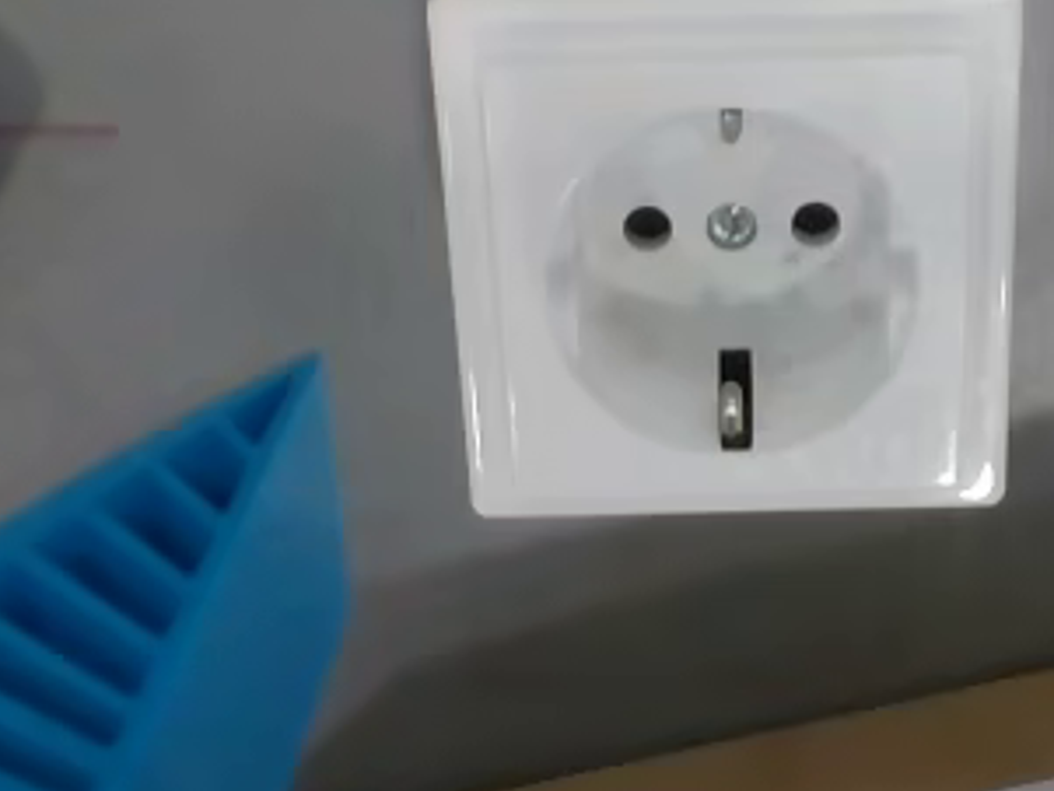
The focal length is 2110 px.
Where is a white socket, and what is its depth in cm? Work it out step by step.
Pixel: (723, 96)
Edge pixels: (449, 203), (1013, 190)
Span in pixels = sqrt((1013 - 449)^2 + (203 - 190)^2) = 564 px
Physical span: about 5.9 cm
Distance from the camera = focal length * physical span / span in pixels = 2110 * 5.9 / 564 = 22.1 cm
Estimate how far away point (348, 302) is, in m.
0.278
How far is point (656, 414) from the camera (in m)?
0.234
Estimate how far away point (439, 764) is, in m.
0.312
